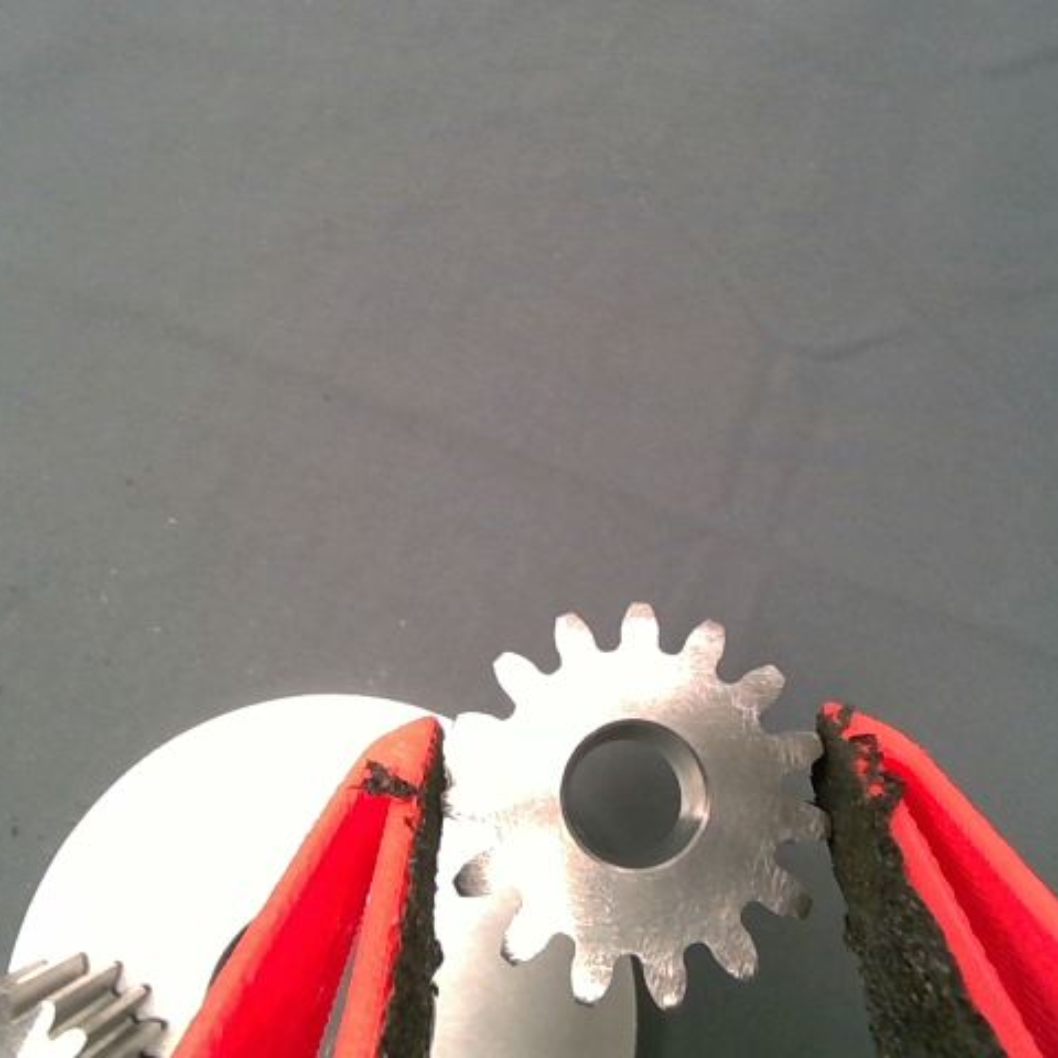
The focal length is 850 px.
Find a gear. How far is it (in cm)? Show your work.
Location: (649, 909)
Edge pixels: (625, 618), (649, 990)
Size in pixels = √((649 - 625)² + (990 - 618)²) = 373 px
True size ≈ 3.7 cm
Depth = focal length · true size / size in pixels = 850 · 3.7 / 373 = 8.4 cm
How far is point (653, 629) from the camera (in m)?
0.09
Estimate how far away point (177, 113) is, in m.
0.23
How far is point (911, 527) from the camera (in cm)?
20.9
